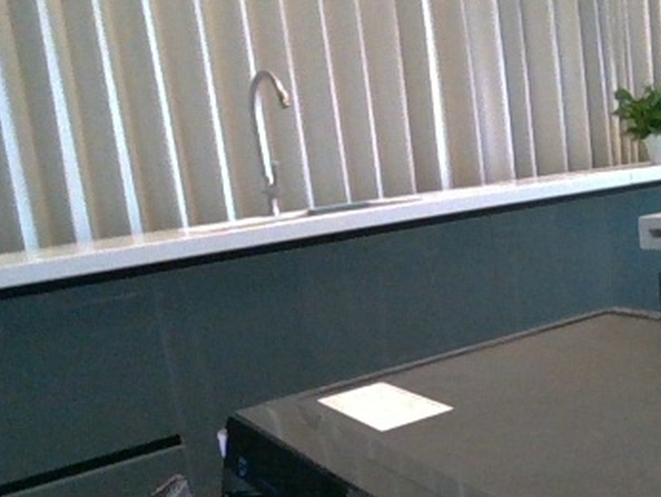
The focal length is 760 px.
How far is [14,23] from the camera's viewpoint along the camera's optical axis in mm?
2009

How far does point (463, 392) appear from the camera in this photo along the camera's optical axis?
2.276 ft

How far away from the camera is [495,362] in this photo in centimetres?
78.6

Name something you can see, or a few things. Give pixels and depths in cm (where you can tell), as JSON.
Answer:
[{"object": "white label", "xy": [384, 404], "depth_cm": 68.8}, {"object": "worktop", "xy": [106, 253]}, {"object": "tap", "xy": [260, 140]}]

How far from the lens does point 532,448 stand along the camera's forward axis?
0.53 m

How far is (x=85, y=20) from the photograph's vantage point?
2068mm

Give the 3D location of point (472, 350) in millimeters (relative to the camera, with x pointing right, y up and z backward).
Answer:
(161, -116, -845)

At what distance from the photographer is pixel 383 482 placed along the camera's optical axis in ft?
1.65

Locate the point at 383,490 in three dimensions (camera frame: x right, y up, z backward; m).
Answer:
(0.035, -0.160, -0.492)

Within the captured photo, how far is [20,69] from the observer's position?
6.610 ft

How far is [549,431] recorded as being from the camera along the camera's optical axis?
0.56 meters
